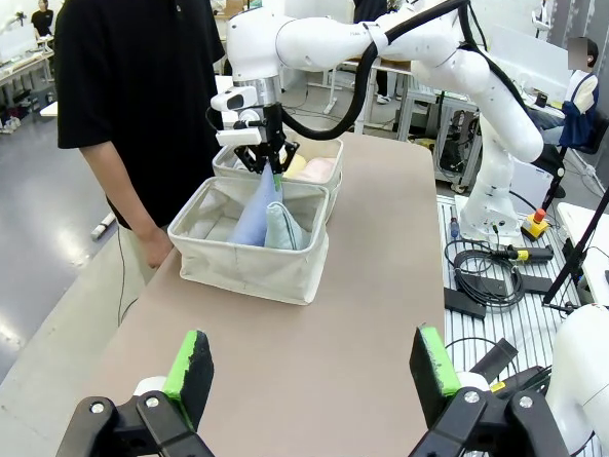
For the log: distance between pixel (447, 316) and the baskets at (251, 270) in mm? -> Around 514 millimetres
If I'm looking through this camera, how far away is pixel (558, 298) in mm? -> Around 903 millimetres
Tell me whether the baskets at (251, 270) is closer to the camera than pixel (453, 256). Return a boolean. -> True
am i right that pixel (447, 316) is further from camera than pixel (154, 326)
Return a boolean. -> True
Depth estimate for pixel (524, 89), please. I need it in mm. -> Around 2205 millimetres
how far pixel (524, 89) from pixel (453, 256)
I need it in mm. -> Around 1944 millimetres
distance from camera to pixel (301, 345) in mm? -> Around 626 millimetres
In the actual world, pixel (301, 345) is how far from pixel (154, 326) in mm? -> Around 272 millimetres
